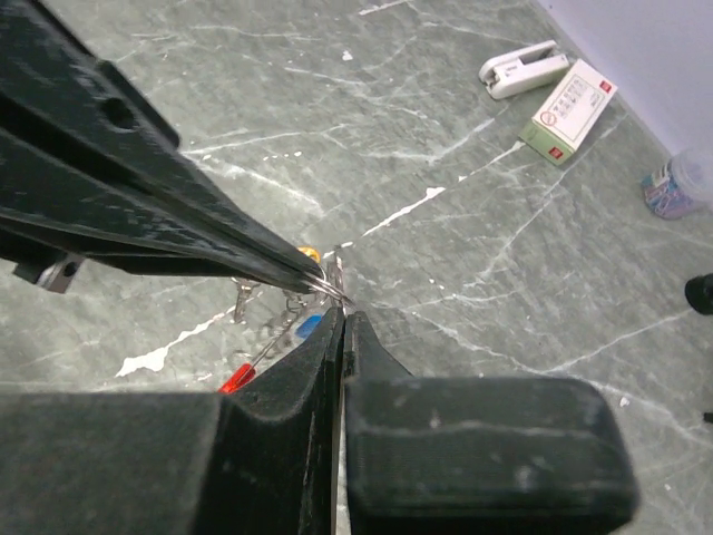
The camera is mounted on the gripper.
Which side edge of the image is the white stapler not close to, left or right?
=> Left.
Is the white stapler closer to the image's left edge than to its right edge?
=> No.
